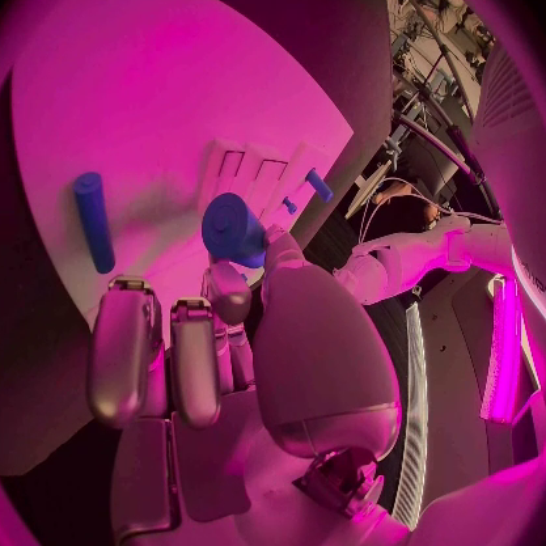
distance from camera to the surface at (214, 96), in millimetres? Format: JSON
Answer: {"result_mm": 82}
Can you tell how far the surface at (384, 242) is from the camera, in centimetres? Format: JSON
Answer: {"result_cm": 34.8}
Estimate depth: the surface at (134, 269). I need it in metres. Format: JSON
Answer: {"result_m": 0.116}
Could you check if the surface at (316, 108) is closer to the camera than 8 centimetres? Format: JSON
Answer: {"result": false}
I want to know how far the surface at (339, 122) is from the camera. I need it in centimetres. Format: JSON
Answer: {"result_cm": 21.8}
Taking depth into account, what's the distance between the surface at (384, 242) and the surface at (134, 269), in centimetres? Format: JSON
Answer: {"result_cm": 43.1}
